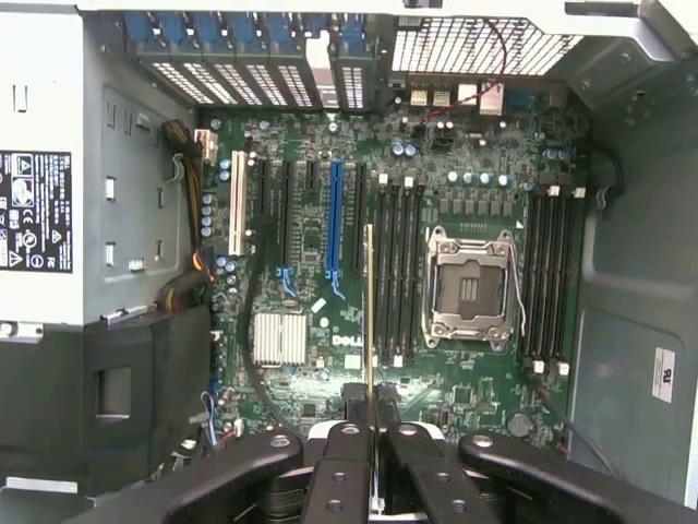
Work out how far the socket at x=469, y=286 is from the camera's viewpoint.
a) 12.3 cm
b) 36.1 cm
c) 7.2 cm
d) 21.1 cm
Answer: b
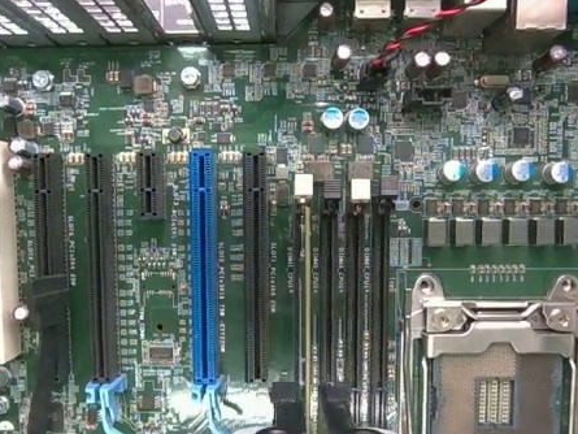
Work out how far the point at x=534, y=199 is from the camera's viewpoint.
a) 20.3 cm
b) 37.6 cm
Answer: a
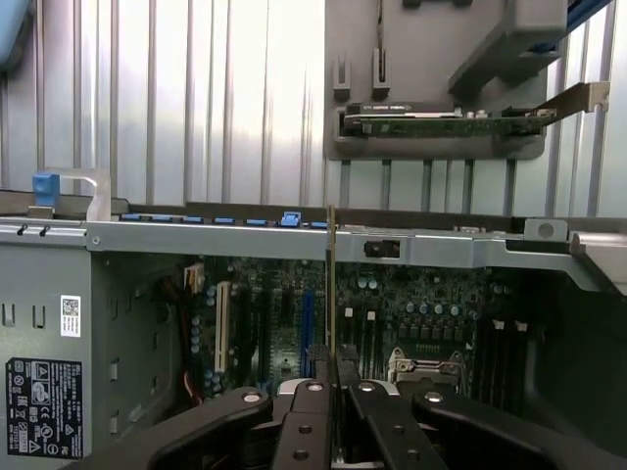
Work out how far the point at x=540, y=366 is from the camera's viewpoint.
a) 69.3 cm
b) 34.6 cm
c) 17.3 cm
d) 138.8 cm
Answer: b
